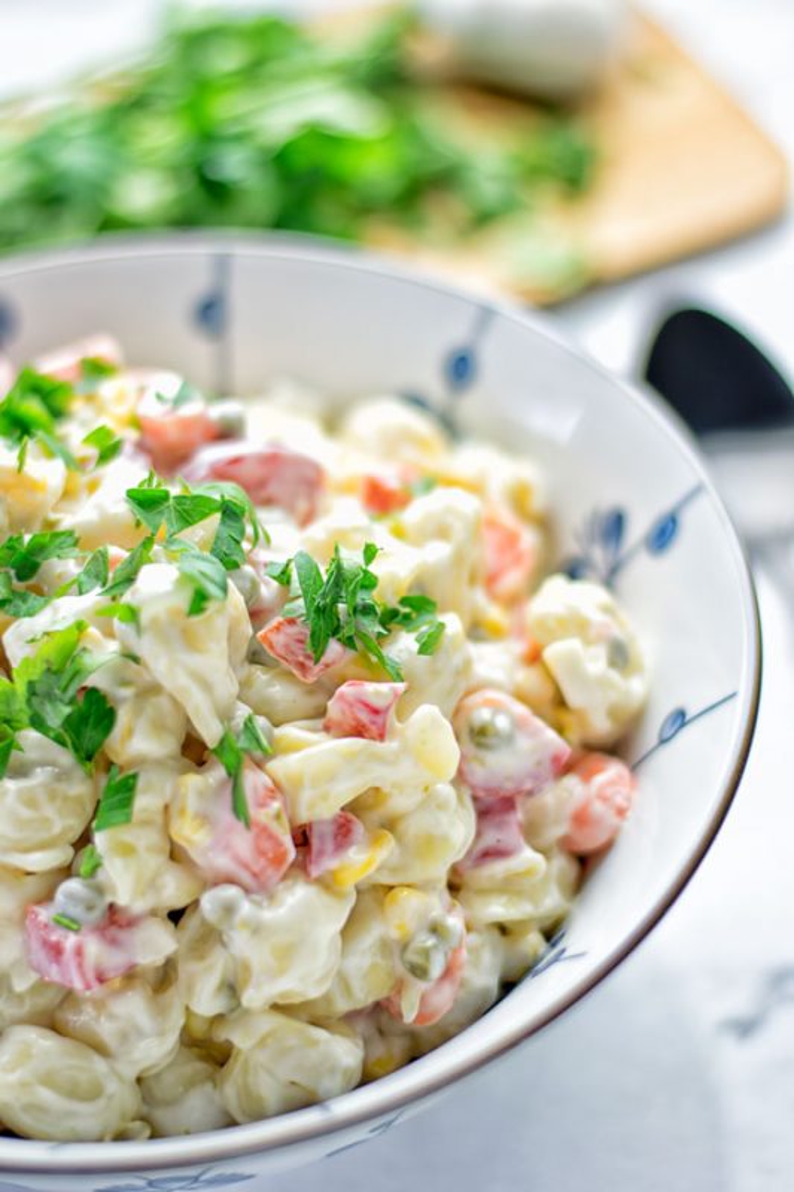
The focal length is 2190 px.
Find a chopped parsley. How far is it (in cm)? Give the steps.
Position in the image: (353, 607)
Edge pixels: (267, 569), (438, 642)
Span in the image = sqrt((438 - 267)^2 + (642 - 569)^2) = 186 px
Actual span: about 3.1 cm
Distance from the camera = focal length * actual span / span in the image = 2190 * 3.1 / 186 = 36.5 cm
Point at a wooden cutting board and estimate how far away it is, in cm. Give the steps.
Position in the image: (635, 186)
Edge pixels: (376, 246), (757, 127)
Span in the image = sqrt((757 - 376)^2 + (246 - 127)^2) = 399 px
Actual span: about 11.1 cm
Distance from the camera = focal length * actual span / span in the image = 2190 * 11.1 / 399 = 60.9 cm
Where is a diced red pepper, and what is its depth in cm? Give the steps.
Position in the image: (264, 476)
Edge pixels: (195, 455), (322, 492)
Span in the image = sqrt((322 - 195)^2 + (492 - 455)^2) = 132 px
Actual span: about 2.4 cm
Distance from the camera = focal length * actual span / span in the image = 2190 * 2.4 / 132 = 39.8 cm
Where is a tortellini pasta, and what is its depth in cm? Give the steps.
Position in the image: (364, 765)
Edge pixels: (279, 787), (455, 742)
Span in the image = sqrt((455 - 279)^2 + (787 - 742)^2) = 182 px
Actual span: about 2.9 cm
Distance from the camera = focal length * actual span / span in the image = 2190 * 2.9 / 182 = 34.9 cm
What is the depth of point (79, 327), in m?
0.47
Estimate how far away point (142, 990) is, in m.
0.36
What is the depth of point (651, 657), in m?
0.41
